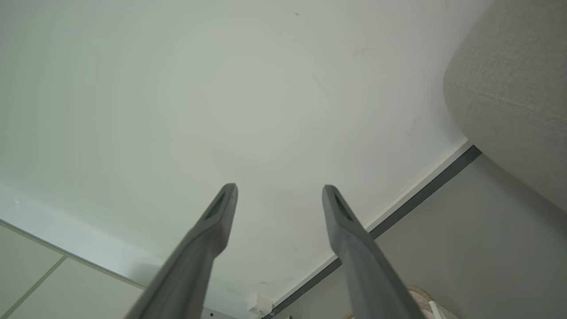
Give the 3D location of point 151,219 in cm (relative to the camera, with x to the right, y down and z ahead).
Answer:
(-49.2, 16.1, 80.5)

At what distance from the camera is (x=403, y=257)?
0.629m

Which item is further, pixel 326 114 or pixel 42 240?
pixel 42 240

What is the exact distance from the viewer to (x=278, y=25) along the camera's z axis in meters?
0.459

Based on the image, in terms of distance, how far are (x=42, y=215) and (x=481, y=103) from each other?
54.84 inches

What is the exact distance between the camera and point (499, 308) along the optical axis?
1.264ft

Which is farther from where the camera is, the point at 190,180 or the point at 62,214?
the point at 62,214

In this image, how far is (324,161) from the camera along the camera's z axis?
0.623 meters

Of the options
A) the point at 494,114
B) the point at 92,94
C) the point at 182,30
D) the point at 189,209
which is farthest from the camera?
the point at 189,209

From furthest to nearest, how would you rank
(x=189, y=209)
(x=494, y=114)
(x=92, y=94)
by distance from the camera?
(x=189, y=209) > (x=92, y=94) > (x=494, y=114)

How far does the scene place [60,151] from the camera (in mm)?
670

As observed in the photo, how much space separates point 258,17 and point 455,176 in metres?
0.658

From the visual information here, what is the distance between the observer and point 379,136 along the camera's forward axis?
1.872 feet

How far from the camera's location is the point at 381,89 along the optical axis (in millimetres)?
510

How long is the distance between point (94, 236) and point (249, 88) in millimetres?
927

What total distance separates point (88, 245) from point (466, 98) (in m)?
1.345

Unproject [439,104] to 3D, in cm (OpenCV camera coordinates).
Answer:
(38.1, -17.5, 51.6)

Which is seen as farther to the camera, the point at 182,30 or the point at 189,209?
the point at 189,209

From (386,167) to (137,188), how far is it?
31.72 inches

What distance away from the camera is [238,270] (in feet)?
3.053

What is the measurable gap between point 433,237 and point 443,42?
1.563 ft

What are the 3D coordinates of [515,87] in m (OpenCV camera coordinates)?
(0.264, -0.100, 0.231)

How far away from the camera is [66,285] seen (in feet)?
2.221
